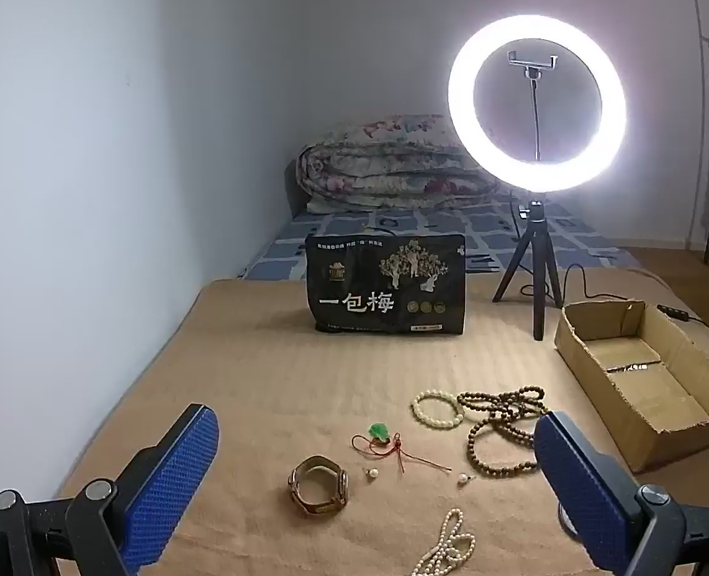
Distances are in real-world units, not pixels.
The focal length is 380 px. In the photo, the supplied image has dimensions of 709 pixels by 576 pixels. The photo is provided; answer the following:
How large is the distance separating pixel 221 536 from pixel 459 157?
4.006 ft

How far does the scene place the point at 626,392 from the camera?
372 mm

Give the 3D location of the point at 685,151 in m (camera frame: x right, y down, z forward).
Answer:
(1.789, -0.775, 1.400)

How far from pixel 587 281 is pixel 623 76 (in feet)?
4.870

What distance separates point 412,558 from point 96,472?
35.3 centimetres

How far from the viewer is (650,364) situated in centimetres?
40.6

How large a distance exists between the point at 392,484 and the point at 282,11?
1472mm

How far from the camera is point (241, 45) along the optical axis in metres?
0.835

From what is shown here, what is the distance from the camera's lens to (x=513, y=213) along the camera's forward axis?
46.91 inches

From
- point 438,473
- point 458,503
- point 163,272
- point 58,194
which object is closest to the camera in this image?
point 458,503

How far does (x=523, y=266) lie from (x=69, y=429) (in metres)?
0.875

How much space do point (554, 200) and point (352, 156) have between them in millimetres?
823

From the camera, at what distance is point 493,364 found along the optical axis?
0.475 m

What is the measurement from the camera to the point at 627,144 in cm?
147.5

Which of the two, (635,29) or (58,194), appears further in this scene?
(635,29)

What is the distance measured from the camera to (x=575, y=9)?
121.1cm

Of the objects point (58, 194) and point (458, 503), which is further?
point (58, 194)

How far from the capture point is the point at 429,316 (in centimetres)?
54.5

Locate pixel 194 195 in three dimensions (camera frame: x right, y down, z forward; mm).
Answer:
(-317, -183, 693)

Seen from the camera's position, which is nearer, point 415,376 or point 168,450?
point 168,450

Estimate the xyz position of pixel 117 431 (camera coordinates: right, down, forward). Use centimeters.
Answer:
(-30.2, 17.6, 38.9)

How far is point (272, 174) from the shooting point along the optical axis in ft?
3.701

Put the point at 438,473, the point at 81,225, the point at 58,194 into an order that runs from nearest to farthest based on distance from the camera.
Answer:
1. the point at 438,473
2. the point at 58,194
3. the point at 81,225
